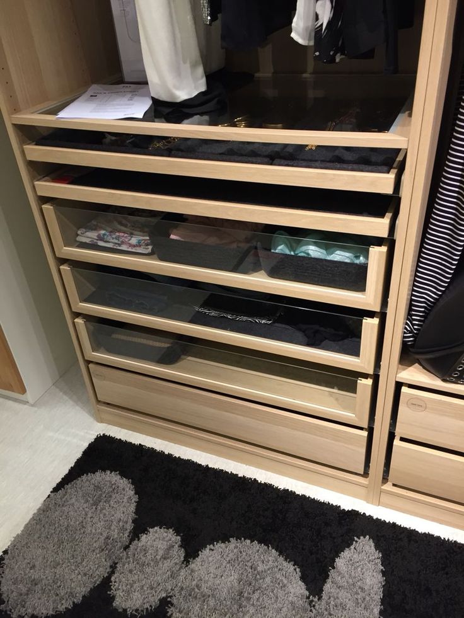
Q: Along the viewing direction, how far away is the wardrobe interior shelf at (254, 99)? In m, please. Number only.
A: 2.16
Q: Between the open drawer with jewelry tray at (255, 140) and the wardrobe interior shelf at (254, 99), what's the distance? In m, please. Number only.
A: 0.35
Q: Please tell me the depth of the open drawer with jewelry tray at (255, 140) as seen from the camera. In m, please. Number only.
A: 1.86
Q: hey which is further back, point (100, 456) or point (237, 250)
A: point (100, 456)
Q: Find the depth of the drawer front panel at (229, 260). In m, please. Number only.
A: 2.13
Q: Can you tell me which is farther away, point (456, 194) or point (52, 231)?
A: point (52, 231)
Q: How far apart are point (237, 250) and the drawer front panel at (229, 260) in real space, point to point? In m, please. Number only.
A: 0.04
